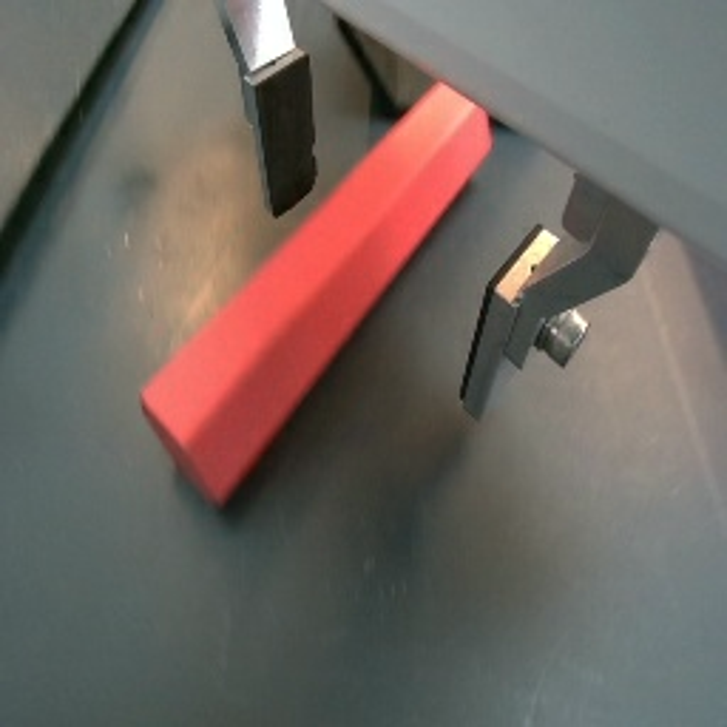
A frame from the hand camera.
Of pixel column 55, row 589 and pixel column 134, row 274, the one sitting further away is pixel column 134, row 274.
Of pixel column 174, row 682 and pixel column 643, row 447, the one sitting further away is pixel column 643, row 447.
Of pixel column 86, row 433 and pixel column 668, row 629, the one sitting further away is pixel column 86, row 433.
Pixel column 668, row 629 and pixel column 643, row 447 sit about 4cm from each other.
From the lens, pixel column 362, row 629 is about 12cm away.
